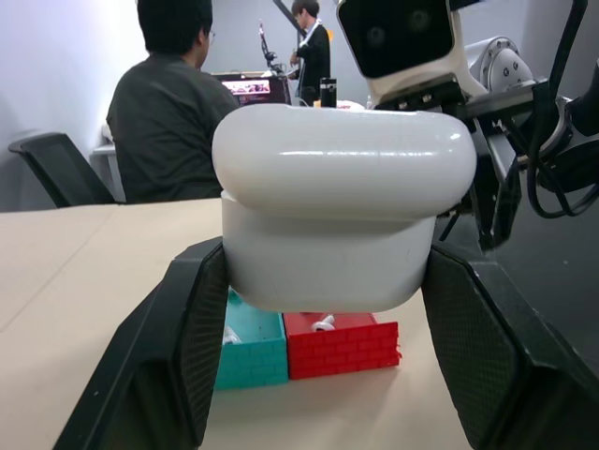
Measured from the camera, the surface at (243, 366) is 0.248 m away.
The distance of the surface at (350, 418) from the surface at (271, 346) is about 0.070 m.
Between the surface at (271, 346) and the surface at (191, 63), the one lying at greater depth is the surface at (191, 63).
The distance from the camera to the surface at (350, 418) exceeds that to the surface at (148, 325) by 0.177 m.
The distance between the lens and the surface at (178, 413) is 0.064 m.
